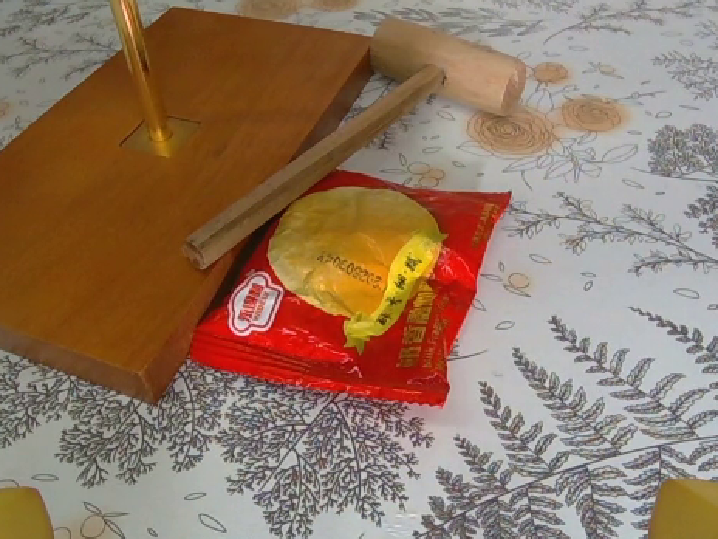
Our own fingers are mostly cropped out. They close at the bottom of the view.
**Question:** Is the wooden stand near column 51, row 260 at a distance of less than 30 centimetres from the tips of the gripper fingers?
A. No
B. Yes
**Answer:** B

